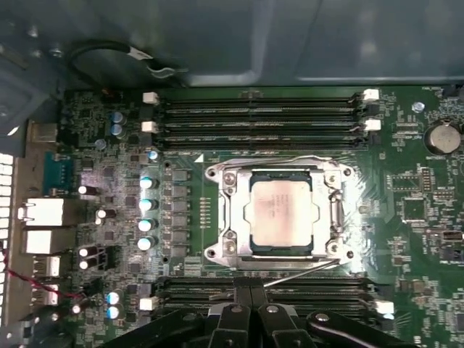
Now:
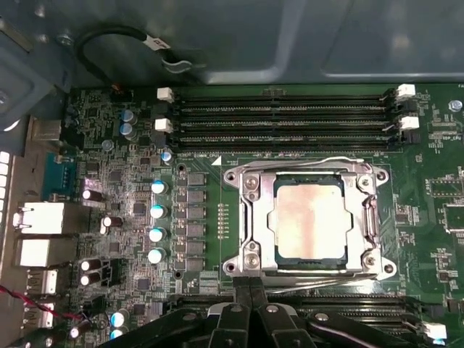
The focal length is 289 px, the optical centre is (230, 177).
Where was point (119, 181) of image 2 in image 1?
[112, 177]
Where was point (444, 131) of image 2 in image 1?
[406, 131]
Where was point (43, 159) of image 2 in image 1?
[43, 158]
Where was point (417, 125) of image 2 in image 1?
[378, 127]
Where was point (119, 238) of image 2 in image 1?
[113, 227]
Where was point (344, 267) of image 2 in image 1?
[310, 253]
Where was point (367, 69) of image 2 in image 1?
[336, 74]
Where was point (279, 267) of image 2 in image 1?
[254, 253]
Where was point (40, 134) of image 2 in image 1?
[39, 136]
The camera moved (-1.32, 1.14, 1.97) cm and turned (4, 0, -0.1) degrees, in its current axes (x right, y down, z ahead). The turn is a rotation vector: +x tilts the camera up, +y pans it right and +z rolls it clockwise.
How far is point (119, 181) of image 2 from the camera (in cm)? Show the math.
Match in image 1: (112, 177)
Lens distortion: small
Corrected for the turn = (112, 177) rotated by (-4, 0, 0.1) degrees = (112, 197)
Parallax in y = 197 − 181 = 16 px
Pixels from centre = 197 − 177 = 20 px
Depth = (focal length × move down − pixels from centre × move ahead) / parallax = (289 × 1.14 − 20 × 1.97) / 16 = (329.46 − 39.4) / 16 = 290.06 / 16 = 18.1 cm
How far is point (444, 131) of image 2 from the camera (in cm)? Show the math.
Match in image 1: (406, 131)
Lens distortion: small
Corrected for the turn = (406, 131) rotated by (-4, 0, 0.1) degrees = (405, 152)
Parallax in x = 405 − 444 = -39 px
Pixels from centre = 405 − 230 = 175 px
Depth = (focal length × move right − pixels from centre × move ahead) / parallax = (289 × (-1.32) − 175 × 1.97) / (-39) = (-381.48 − 344.75) / (-39) = -726.23 / (-39) = 18.6 cm
